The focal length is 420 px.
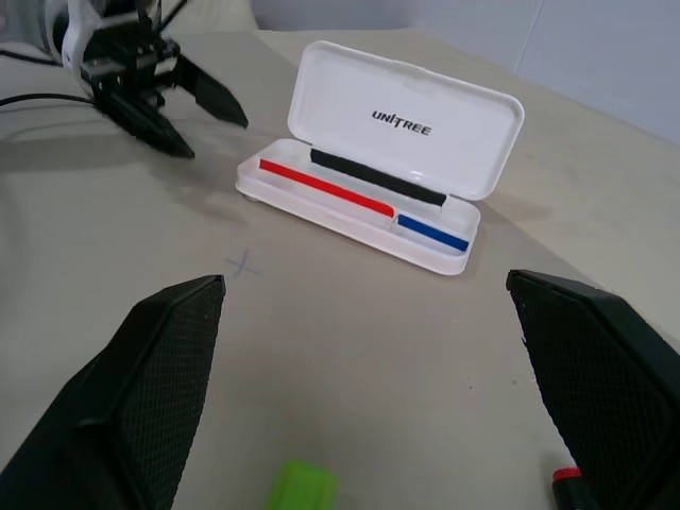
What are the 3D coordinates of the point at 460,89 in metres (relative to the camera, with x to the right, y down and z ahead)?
(0.090, -0.116, 0.294)

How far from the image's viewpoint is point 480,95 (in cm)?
29.2

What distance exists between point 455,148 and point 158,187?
0.780 ft

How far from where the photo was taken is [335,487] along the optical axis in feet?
0.578

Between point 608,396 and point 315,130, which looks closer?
point 608,396

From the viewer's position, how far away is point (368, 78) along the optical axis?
0.308 metres

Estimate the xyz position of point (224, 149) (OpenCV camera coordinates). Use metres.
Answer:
(-0.104, -0.101, 0.401)

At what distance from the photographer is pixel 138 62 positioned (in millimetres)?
305

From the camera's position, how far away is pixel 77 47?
0.283 m

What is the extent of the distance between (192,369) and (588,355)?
72mm

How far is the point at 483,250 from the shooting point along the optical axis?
1.128 ft

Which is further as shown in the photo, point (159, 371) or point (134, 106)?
point (134, 106)

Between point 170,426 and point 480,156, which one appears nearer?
point 170,426

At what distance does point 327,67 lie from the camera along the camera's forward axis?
31.4cm

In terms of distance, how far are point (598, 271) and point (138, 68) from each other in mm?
396

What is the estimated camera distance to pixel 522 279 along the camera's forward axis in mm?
96

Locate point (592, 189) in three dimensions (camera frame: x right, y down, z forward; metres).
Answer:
(0.286, -0.071, 0.457)

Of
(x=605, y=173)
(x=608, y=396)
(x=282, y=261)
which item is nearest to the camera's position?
(x=608, y=396)

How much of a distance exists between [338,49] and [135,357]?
29.6 cm

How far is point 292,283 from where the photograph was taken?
282 millimetres

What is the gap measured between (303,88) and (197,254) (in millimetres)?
150

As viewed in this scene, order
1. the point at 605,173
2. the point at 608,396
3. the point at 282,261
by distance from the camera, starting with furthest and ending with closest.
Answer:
1. the point at 605,173
2. the point at 282,261
3. the point at 608,396

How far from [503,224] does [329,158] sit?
0.552 feet
